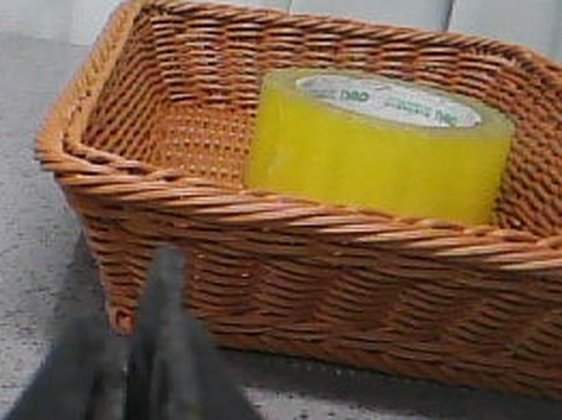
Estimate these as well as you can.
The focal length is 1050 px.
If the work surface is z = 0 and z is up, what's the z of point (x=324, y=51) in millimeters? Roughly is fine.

51 mm.

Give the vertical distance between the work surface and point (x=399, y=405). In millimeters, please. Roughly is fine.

0 mm.

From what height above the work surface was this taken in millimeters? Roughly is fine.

170 mm.

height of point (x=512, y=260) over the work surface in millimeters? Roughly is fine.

63 mm.

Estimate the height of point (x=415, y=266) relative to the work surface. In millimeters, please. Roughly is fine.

54 mm.

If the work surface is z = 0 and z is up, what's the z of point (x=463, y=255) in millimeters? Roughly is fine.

62 mm.

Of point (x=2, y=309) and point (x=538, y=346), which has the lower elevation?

Point (x=2, y=309).

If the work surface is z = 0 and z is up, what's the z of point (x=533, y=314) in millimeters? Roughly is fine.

41 mm.

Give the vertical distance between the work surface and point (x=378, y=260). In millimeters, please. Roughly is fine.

54 mm.

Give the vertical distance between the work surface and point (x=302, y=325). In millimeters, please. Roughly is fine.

19 mm.

